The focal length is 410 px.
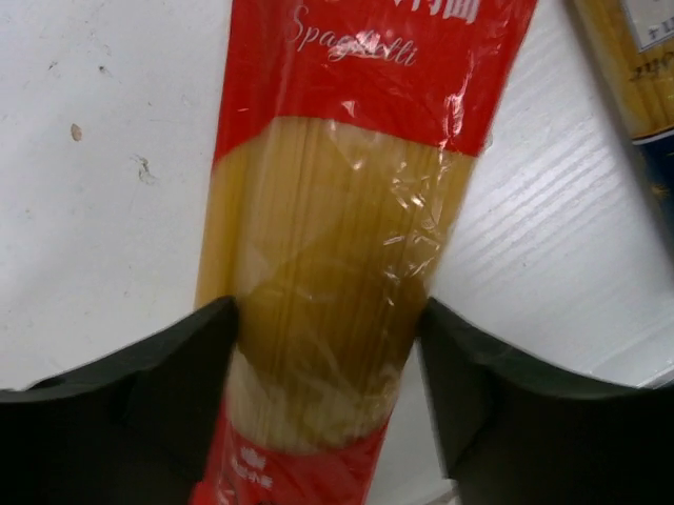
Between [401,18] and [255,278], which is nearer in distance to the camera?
[401,18]

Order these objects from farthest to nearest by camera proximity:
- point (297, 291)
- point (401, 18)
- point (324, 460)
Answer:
point (324, 460) > point (297, 291) > point (401, 18)

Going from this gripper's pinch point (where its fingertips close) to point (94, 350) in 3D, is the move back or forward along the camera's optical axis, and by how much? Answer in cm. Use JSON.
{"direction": "forward", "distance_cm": 2.0}

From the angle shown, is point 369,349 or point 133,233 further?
point 133,233

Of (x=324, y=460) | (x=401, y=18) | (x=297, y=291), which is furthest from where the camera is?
(x=324, y=460)

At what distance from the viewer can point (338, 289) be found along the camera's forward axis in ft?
0.391

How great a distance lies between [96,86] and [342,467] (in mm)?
156

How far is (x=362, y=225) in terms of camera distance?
113 millimetres

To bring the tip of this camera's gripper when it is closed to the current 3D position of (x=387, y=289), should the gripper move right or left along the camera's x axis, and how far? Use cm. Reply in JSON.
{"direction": "right", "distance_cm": 2.0}

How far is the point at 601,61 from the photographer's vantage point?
123 mm

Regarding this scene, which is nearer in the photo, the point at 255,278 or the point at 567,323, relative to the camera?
the point at 255,278

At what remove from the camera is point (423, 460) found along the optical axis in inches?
6.85

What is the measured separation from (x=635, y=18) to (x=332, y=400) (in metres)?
0.140

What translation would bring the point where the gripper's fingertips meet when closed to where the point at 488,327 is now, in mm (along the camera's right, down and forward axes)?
(62, 10, 5)

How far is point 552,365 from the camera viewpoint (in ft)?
0.271

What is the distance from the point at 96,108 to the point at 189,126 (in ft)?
0.109

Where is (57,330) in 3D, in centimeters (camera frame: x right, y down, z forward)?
(-11.6, 3.0, 16.8)

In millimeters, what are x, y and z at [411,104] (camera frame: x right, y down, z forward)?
(18, -39, 105)

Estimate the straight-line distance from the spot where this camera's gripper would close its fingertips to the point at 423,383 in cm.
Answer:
5.4

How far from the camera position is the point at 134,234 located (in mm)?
154

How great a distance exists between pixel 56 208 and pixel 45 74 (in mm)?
47

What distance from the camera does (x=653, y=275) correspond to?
14.4cm

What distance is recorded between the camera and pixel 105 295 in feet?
0.531

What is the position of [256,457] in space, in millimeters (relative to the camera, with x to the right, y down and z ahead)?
(-29, 69, 142)

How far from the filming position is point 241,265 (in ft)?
0.427

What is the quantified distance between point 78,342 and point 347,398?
0.384 feet
